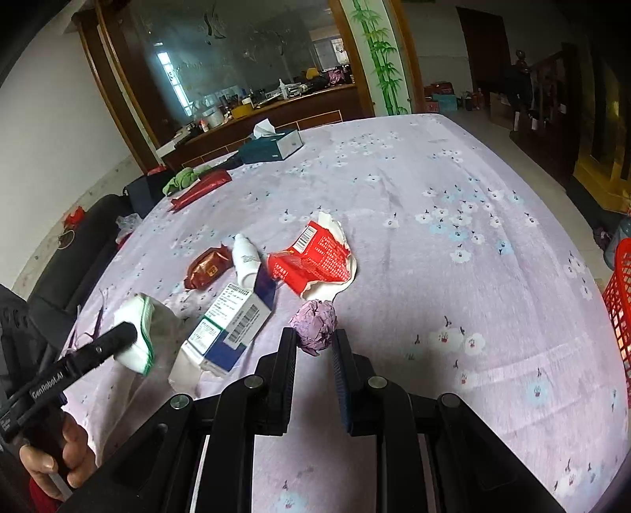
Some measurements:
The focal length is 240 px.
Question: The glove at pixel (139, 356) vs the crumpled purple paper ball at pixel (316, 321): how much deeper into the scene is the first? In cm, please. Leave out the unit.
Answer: 2.4

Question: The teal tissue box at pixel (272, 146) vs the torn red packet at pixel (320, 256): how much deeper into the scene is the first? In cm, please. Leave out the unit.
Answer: 25.8

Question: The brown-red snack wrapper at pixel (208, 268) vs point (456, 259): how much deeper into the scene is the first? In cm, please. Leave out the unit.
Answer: 7.3

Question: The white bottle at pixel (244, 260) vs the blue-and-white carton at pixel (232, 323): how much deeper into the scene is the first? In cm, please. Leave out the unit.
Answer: 5.9

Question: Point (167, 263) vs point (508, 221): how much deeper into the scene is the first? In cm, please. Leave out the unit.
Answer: 15.9

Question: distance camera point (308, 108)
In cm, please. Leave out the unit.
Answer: 91.1

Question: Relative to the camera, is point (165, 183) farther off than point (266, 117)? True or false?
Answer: True.

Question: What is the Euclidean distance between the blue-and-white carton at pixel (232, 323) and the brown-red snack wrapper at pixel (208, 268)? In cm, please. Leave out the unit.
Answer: 11.4

